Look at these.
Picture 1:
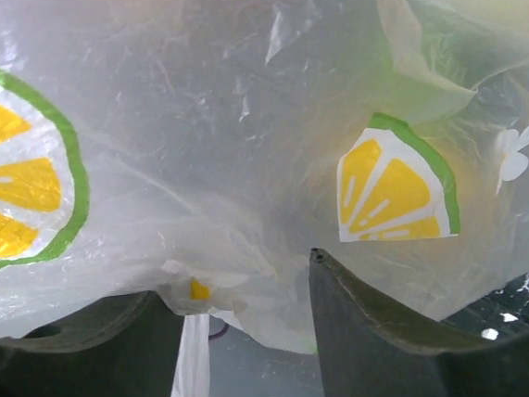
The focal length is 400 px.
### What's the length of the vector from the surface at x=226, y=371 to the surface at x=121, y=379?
About 682 mm.

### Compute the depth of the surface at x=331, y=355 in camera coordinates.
About 109 mm.

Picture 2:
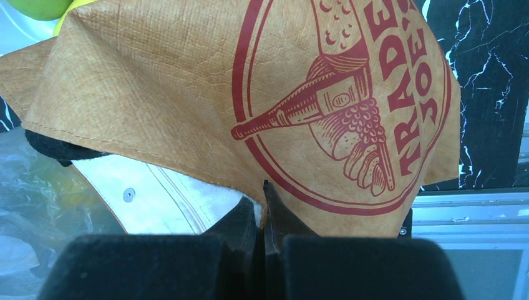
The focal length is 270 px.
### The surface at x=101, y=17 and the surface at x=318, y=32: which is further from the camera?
The surface at x=318, y=32.

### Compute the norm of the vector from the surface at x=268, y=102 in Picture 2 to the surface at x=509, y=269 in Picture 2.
About 473 mm.

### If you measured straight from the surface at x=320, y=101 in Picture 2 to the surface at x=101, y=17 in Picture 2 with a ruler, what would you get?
About 120 mm.

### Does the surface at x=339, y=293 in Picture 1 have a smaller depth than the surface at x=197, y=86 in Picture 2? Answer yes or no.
Yes.

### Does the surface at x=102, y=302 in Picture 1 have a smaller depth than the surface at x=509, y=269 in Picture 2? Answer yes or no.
Yes.

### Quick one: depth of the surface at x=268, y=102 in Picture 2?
About 156 mm.

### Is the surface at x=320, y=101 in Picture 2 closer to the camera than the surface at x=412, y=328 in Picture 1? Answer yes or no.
No.

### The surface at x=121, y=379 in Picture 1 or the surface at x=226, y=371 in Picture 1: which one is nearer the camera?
The surface at x=121, y=379 in Picture 1.

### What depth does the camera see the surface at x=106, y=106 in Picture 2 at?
About 109 mm.

